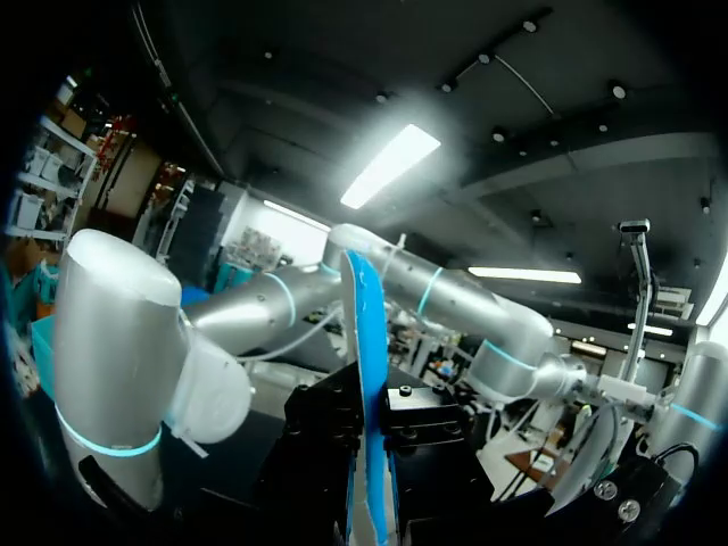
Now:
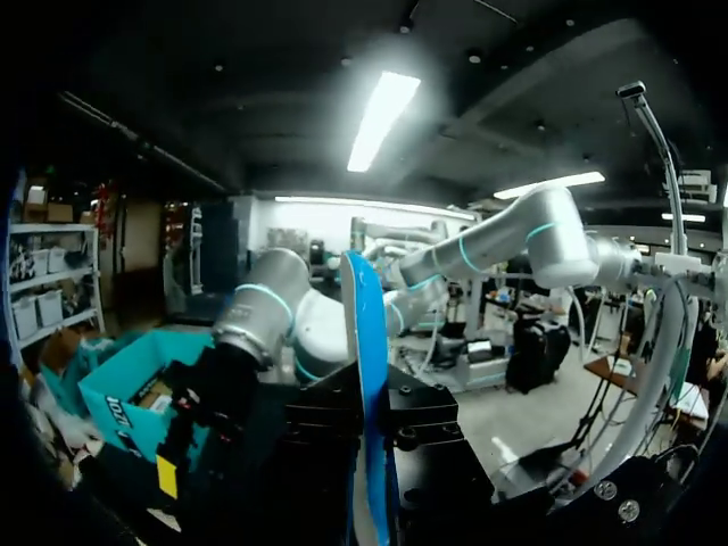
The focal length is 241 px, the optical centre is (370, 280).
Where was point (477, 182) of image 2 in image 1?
[457, 251]
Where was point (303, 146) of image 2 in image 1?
[309, 162]
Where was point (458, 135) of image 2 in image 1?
[455, 203]
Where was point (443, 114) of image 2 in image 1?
[448, 180]
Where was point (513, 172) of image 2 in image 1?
[494, 253]
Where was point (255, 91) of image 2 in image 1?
[288, 92]
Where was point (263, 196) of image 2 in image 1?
[254, 194]
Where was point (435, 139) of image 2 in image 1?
[431, 200]
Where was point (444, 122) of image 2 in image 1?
[446, 187]
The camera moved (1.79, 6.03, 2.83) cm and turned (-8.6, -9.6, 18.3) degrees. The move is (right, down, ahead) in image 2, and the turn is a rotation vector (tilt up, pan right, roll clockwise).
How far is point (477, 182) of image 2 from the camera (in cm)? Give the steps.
Match in image 1: (457, 251)
Lens distortion: too large to triangulate
Estimated depth ≈ 435.1 cm
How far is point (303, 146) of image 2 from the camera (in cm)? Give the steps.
Match in image 1: (309, 162)
Lens distortion: too large to triangulate
Estimated depth ≈ 341.9 cm
